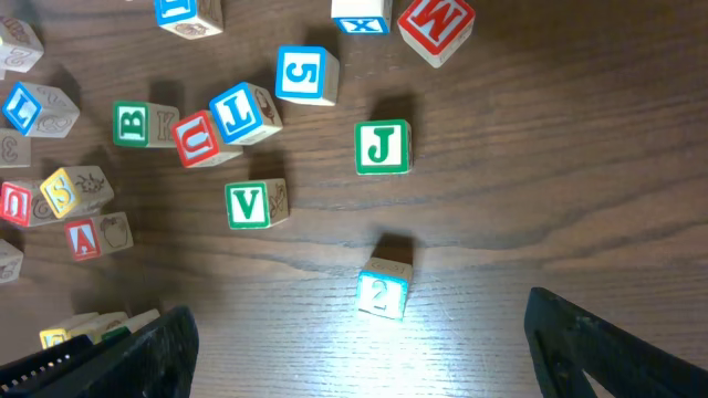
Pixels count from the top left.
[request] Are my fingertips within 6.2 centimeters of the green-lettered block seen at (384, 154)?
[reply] nope
